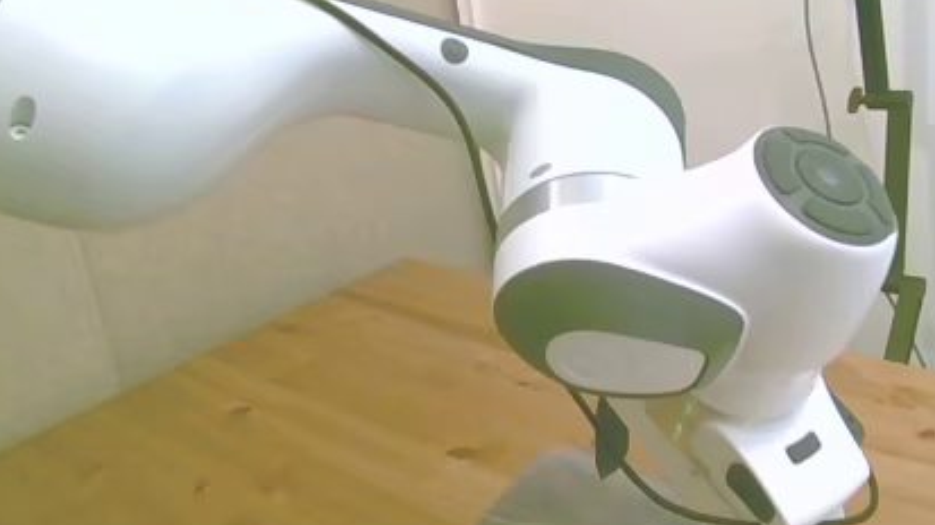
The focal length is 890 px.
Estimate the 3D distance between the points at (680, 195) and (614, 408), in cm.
25.3
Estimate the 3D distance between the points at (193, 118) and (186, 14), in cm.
4.2
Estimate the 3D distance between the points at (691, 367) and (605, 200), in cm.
8.3
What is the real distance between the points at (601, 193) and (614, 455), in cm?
29.2
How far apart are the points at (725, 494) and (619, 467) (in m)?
0.154
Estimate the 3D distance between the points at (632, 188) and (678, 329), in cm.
6.3
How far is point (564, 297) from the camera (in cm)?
37.3
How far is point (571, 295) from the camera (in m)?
0.372
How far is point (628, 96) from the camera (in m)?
0.447
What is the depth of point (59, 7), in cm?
31.4
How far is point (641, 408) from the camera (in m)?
0.543
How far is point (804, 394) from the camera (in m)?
0.440
